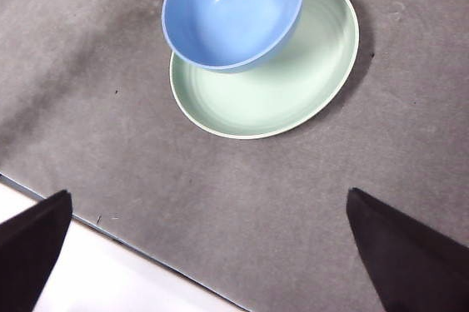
in the picture, is the green plate at pixel (262, 101) down or up relative to the bowl at pixel (229, 25)?
(A) down (B) up
(A) down
To avoid the green plate at pixel (262, 101), does the gripper go right or left?
(A) left (B) right
(A) left
which way from the bowl at pixel (229, 25) is the gripper in the image, left or right?
(A) right (B) left
(B) left
